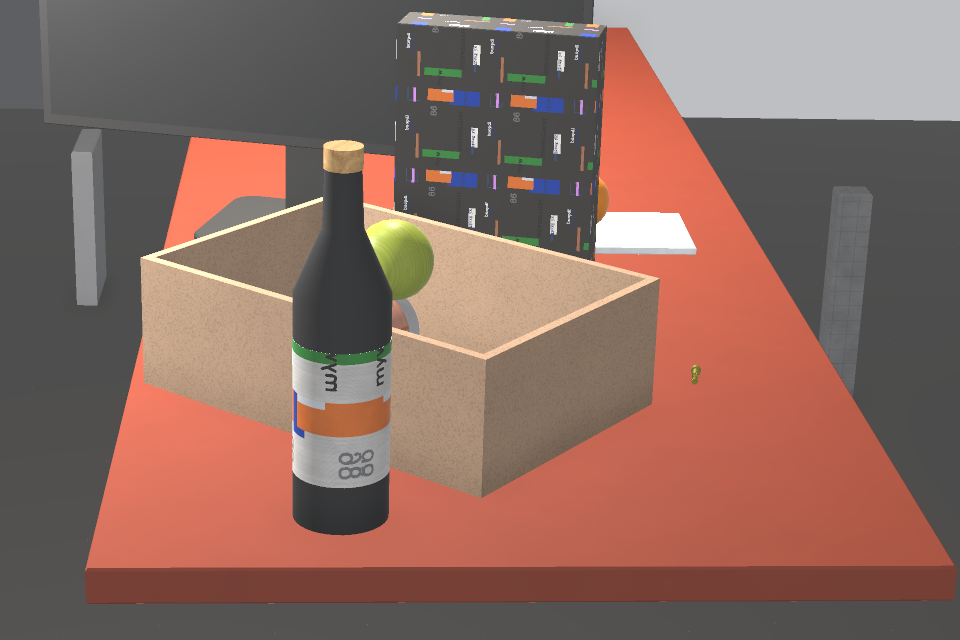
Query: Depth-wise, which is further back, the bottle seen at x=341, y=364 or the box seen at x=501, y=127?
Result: the box
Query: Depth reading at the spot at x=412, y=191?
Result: 2.00 meters
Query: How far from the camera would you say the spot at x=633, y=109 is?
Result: 2.87 meters
